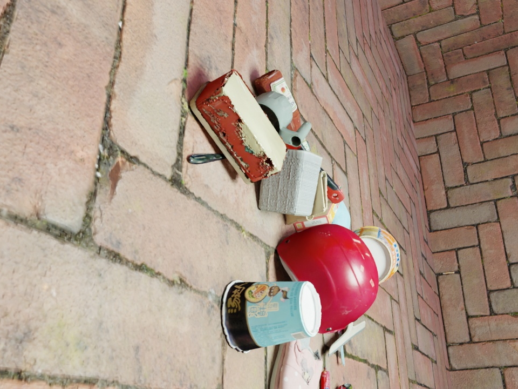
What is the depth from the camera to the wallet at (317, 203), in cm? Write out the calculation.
Edges: (326, 173), (285, 223)
Actual span parallel to the image plane ~ 12.6 cm
Span in the image = sqrt((326 - 285)**2 + (223 - 173)**2) = 65 px
Focal length ~ 500 px
Depth = focal length * actual span / span in the image = 500 * 12.6 / 65 = 96.9 cm
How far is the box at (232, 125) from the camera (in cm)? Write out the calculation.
Edges: (208, 81), (270, 176)
Actual span parallel to the image plane ~ 17.9 cm
Span in the image = sqrt((270 - 208)**2 + (176 - 81)**2) = 113 px
Depth = focal length * actual span / span in the image = 500 * 17.9 / 113 = 79.2 cm
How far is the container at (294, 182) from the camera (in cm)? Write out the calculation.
Edges: (295, 149), (283, 214)
Actual span parallel to the image plane ~ 12.0 cm
Span in the image = sqrt((295 - 283)**2 + (214 - 149)**2) = 66 px
Depth = focal length * actual span / span in the image = 500 * 12.0 / 66 = 90.9 cm
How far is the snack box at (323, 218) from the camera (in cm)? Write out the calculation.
Edges: (339, 189), (298, 231)
Actual span parallel to the image plane ~ 12.8 cm
Span in the image = sqrt((339 - 298)**2 + (231 - 189)**2) = 59 px
Depth = focal length * actual span / span in the image = 500 * 12.8 / 59 = 108.5 cm
